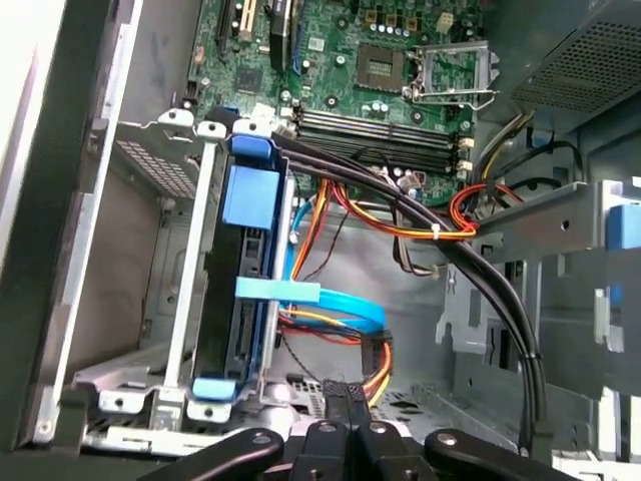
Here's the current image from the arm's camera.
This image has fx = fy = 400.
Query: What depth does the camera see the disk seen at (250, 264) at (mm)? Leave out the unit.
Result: 176
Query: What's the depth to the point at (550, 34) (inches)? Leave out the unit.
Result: 10.3
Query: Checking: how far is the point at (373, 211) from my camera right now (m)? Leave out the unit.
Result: 0.340
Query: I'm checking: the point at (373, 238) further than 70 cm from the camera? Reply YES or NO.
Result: NO
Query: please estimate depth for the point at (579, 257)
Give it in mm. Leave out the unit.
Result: 198
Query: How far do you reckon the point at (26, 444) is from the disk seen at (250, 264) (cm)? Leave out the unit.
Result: 10.5
